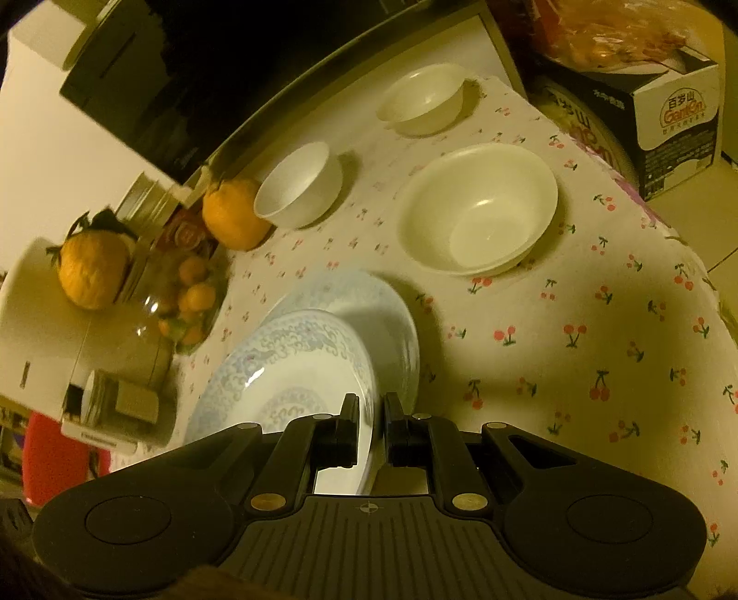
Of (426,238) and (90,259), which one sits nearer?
(426,238)

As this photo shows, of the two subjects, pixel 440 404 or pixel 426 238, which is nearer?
pixel 440 404

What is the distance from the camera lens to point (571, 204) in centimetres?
20.3

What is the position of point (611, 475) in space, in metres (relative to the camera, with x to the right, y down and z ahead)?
(0.052, 0.034, 0.055)

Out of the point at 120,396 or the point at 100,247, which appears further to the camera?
the point at 120,396

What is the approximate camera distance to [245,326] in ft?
1.177

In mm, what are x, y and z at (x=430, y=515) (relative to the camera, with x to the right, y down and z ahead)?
(10, 34, 52)

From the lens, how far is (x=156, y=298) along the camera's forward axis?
37.0 centimetres

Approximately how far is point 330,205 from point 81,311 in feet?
1.157

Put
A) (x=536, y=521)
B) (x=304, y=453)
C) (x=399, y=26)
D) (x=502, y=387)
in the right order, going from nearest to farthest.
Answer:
(x=536, y=521)
(x=304, y=453)
(x=502, y=387)
(x=399, y=26)

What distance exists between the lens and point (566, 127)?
0.502m

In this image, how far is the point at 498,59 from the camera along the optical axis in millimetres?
349

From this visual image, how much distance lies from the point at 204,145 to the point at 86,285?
21.5 cm

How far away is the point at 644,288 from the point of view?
0.505 ft

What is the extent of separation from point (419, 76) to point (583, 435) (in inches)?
15.52

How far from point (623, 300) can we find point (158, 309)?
0.473 m

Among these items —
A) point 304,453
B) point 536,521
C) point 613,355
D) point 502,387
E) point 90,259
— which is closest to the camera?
point 536,521

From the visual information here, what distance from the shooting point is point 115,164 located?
1.364ft

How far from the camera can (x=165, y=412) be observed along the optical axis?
1.209 ft

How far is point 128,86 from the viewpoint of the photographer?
246 millimetres

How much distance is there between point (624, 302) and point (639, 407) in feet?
0.203

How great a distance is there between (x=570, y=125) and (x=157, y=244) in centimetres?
73.1

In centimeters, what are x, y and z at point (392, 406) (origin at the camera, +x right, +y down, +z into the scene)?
(0.7, 3.1, 11.7)
